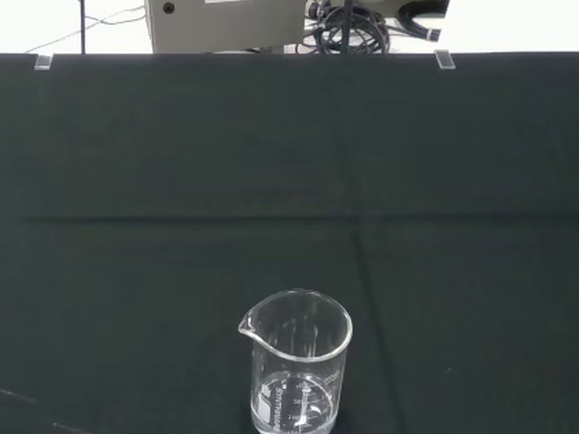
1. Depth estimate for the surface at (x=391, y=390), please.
about 0.648m
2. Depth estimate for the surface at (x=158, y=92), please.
about 0.988m
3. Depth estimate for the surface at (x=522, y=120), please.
about 0.975m
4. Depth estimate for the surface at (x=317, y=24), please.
about 2.636m
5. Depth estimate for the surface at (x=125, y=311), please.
about 0.701m
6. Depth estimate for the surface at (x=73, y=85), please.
about 0.991m
